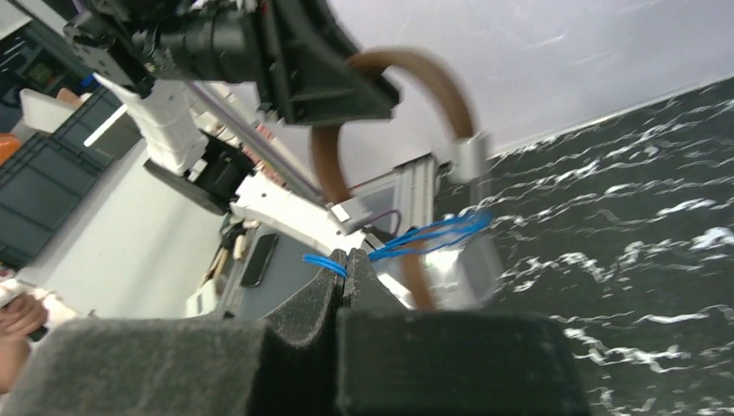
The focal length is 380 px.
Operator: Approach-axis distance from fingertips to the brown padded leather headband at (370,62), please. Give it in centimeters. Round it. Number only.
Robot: 17
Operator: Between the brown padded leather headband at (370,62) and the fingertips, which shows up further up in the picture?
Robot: the brown padded leather headband at (370,62)
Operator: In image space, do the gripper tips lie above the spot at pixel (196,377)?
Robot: yes
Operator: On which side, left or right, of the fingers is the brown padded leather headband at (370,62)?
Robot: right
